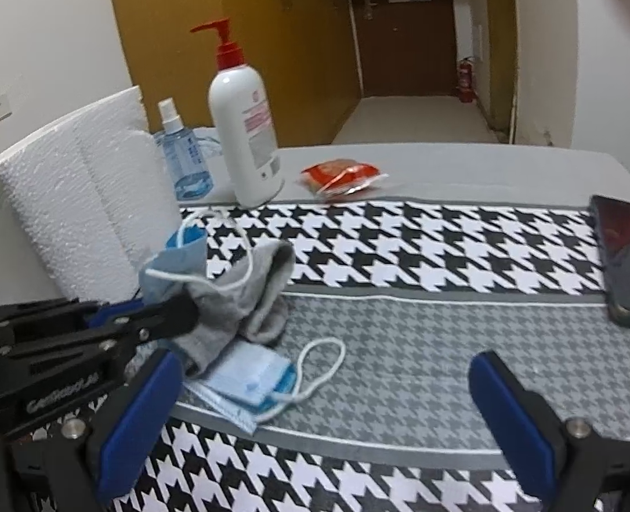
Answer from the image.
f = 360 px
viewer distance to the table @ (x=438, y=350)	0.199 meters
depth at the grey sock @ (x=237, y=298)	0.198 meters
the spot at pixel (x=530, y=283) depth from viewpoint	0.222 meters
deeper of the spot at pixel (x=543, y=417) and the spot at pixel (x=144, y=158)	The spot at pixel (x=144, y=158)
